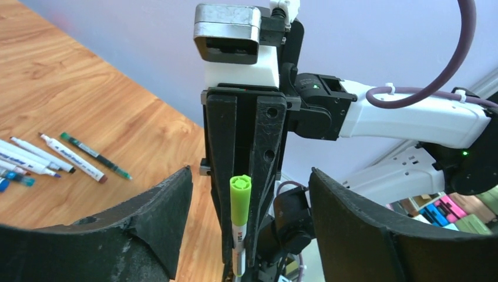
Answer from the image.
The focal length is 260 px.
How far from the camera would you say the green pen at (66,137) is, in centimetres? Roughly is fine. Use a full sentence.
Measured from the camera, the green pen at (66,137) is 38 centimetres away.

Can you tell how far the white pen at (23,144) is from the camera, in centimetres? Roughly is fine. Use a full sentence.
The distance between the lens and the white pen at (23,144) is 33 centimetres.

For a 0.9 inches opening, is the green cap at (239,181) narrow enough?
yes

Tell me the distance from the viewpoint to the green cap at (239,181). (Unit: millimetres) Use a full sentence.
From where the picture was taken, the green cap at (239,181) is about 140 millimetres away.

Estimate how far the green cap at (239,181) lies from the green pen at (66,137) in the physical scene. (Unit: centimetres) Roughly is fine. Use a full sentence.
The straight-line distance between the green pen at (66,137) and the green cap at (239,181) is 36 centimetres.

